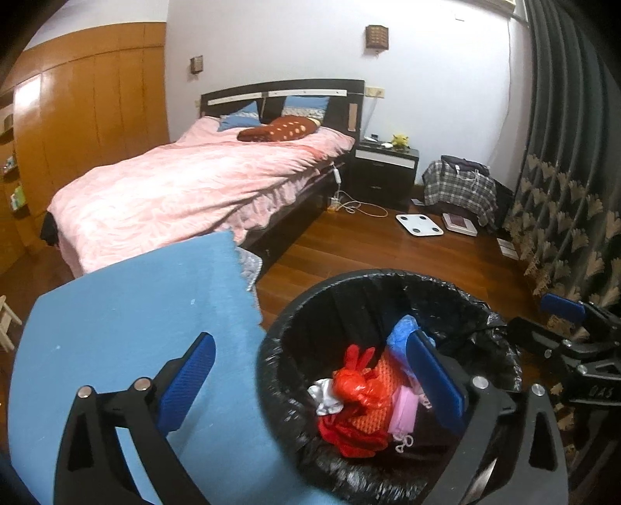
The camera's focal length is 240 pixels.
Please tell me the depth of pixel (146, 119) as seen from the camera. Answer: ~219.6 centimeters
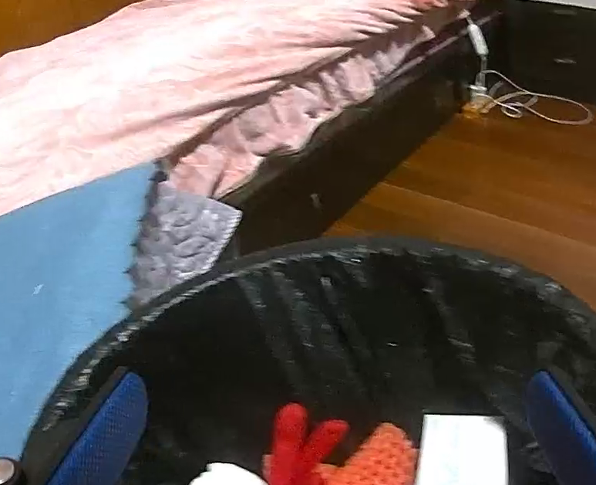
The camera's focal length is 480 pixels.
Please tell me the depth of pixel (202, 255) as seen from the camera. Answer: ~59.3 centimeters
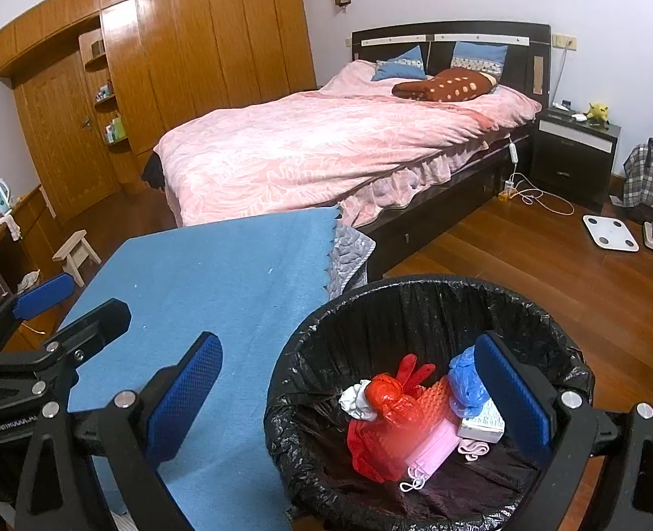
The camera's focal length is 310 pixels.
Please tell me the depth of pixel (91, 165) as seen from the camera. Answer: ~262.6 centimeters
